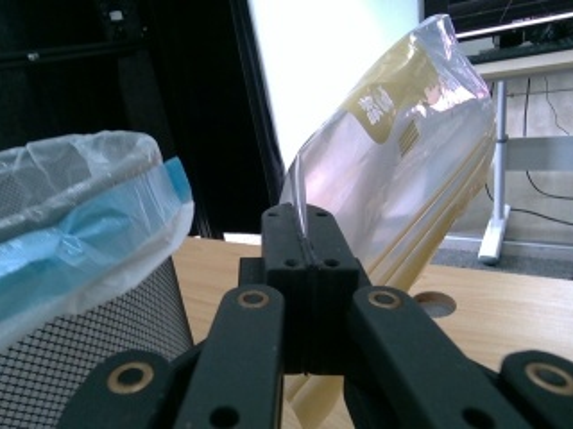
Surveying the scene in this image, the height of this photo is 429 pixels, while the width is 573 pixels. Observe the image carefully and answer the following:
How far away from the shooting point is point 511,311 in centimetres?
42.8

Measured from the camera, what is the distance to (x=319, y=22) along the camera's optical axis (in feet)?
5.280

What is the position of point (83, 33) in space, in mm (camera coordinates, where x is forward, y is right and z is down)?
(1313, -714, -640)

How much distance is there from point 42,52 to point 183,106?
1.833ft

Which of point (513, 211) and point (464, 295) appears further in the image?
point (513, 211)

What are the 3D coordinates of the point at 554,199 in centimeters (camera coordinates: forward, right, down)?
(190.7, 125.5, -7.2)

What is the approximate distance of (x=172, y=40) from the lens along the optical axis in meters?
1.512

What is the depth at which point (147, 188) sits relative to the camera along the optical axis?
0.195 m

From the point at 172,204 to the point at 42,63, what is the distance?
125.7cm

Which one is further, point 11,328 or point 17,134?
point 17,134

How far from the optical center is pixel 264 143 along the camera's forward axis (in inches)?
66.60

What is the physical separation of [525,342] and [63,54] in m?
1.414

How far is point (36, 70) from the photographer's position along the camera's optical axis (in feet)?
3.898

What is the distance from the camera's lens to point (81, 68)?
4.303ft

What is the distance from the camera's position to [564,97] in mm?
1822

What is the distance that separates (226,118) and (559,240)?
1.452 meters

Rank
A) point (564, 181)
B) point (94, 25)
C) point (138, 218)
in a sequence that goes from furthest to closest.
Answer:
point (564, 181), point (94, 25), point (138, 218)

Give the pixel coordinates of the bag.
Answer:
(403, 151)
